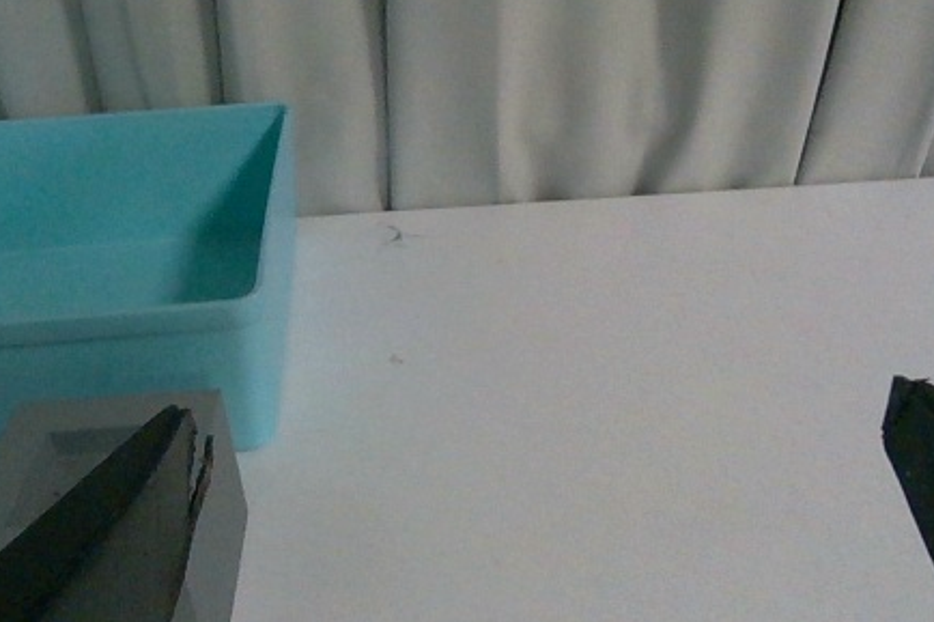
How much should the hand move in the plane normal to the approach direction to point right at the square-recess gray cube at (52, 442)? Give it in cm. To center the square-recess gray cube at (52, 442) on the tool axis, the gripper moves 16.9 cm left and 18.7 cm down.
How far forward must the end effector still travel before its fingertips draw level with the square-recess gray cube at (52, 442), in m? 0.184 m forward.
